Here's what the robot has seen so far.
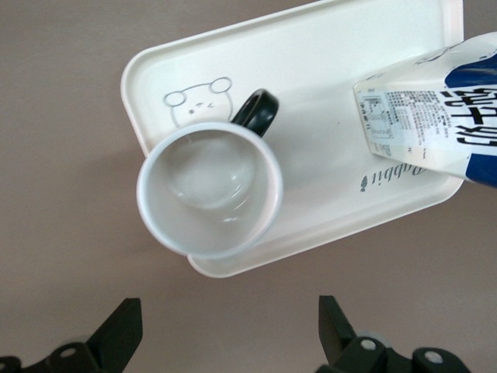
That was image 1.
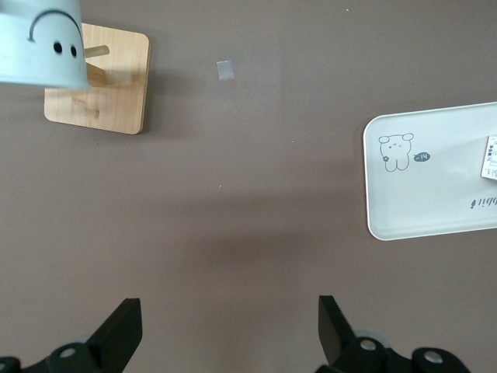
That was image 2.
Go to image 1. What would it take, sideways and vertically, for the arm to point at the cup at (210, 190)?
Correction is 29 mm to the left and 50 mm up.
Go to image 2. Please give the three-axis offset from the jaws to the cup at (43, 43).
149 mm to the left, 168 mm up and 79 mm forward to get there.
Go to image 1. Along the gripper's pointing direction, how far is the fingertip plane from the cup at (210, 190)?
129 mm along the approach axis.
